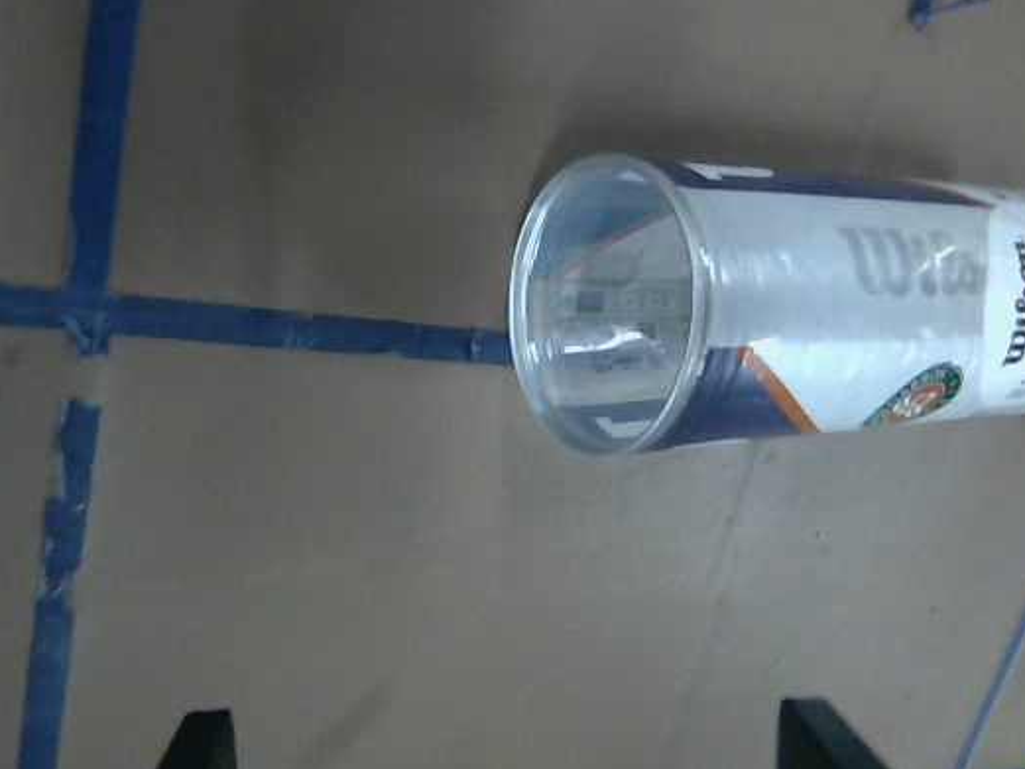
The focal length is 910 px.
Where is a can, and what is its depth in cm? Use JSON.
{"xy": [695, 303], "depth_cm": 19.8}
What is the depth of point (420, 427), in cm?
26.4
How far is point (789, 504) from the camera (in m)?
0.35
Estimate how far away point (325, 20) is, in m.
0.21
